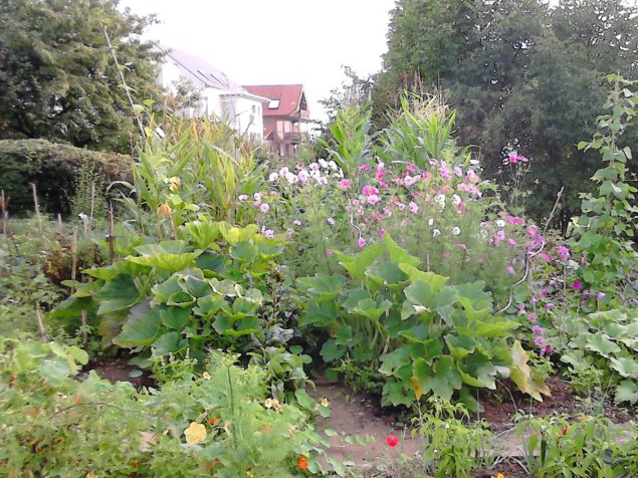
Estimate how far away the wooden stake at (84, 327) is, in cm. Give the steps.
Opposite edges: (84, 309), (85, 349)
Actual span ≈ 20.6 cm
Apparent span = √((85 − 84)² + (349 − 309)²) = 40 px
Focal length ≈ 540 px
Depth = focal length × actual span ÷ apparent span = 540 × 20.6 ÷ 40 = 278.1 cm
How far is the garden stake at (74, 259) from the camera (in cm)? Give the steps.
Opposite edges: (74, 230), (74, 282)
Actual span ≈ 29.5 cm
Apparent span = 282 − 230 = 52 px
Depth = focal length × actual span ÷ apparent span = 540 × 29.5 ÷ 52 = 306.3 cm
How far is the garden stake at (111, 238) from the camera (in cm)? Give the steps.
Opposite edges: (110, 205), (111, 263)
Actual span ≈ 33.3 cm
Apparent span = √((111 − 110)² + (263 − 205)²) = 58 px
Depth = focal length × actual span ÷ apparent span = 540 × 33.3 ÷ 58 = 310.0 cm
